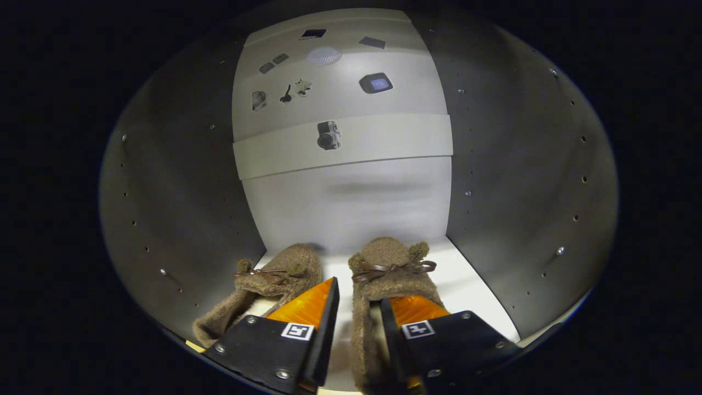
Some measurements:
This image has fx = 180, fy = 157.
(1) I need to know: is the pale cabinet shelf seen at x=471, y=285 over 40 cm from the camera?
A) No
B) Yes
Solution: A) No
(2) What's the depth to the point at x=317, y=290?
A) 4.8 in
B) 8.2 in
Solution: A) 4.8 in
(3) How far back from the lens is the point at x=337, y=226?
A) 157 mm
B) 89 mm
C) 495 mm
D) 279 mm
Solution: D) 279 mm
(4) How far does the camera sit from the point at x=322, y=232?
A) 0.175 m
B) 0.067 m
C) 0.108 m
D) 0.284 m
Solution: D) 0.284 m
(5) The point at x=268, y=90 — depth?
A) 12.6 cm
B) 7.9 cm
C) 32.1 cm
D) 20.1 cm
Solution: D) 20.1 cm
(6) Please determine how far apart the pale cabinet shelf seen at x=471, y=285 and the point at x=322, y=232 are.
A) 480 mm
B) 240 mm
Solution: B) 240 mm
